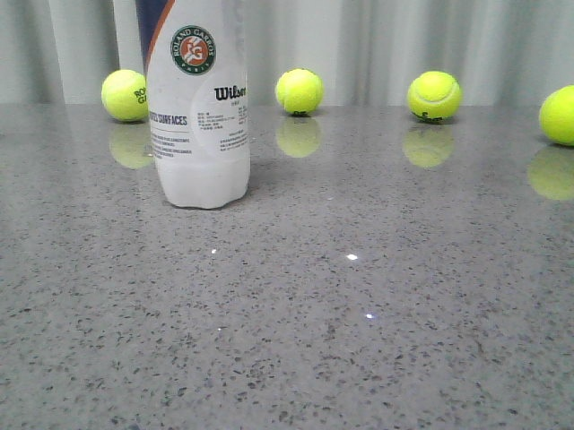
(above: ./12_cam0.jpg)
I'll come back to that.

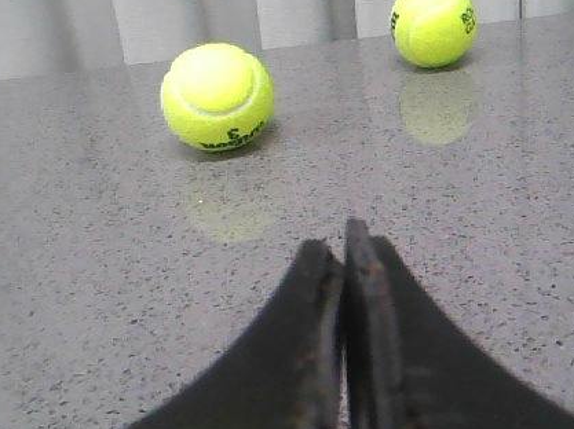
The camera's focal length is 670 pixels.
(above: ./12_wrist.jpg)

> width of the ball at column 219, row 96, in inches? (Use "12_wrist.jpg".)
2.8 inches.
